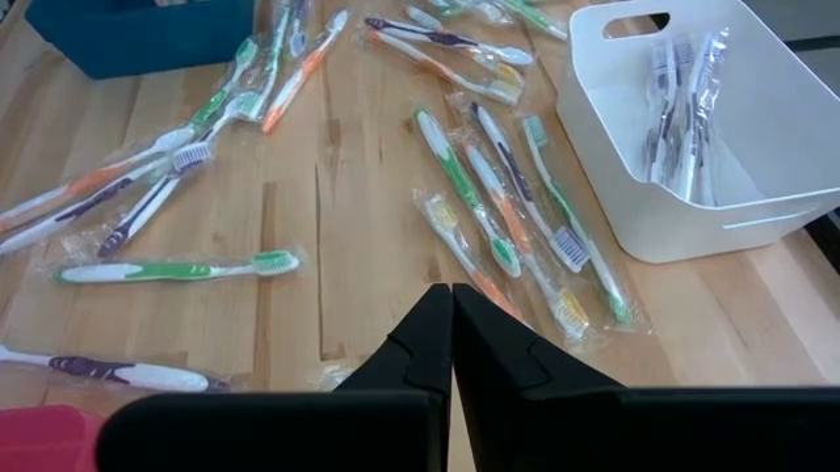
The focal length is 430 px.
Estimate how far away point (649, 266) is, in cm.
29.9
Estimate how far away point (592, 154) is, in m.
0.322
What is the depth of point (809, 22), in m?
1.749
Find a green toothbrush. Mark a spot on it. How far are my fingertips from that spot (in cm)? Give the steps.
Where the fingertips would meet: pixel (459, 304), depth ≈ 10.9 cm
Green toothbrush: pixel (276, 262), depth ≈ 30.0 cm
Forward = object depth − fingertip depth = 30.0 − 10.9 = 19.1 cm
Right of the fingertips ≈ -11.0 cm
Down from the fingertips ≈ 0.3 cm
Total distance = √(forward² + right² + down²) = √(19.1² + (-11.0)² + 0.3²) = 22.0 cm
